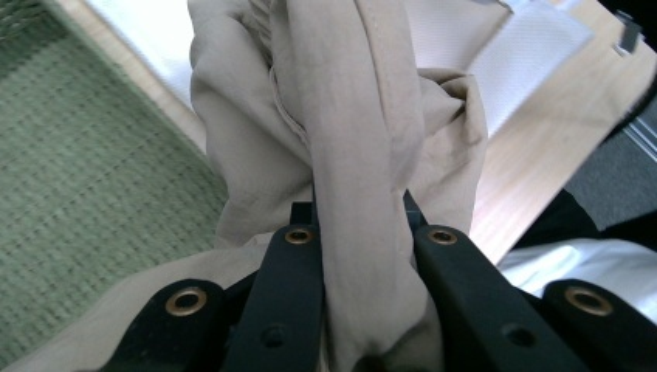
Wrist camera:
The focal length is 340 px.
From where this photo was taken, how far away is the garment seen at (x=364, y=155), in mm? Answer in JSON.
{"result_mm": 72}

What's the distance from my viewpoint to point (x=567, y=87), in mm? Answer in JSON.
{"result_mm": 416}

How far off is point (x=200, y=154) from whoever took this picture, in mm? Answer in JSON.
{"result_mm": 350}

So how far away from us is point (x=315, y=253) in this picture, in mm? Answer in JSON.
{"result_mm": 76}

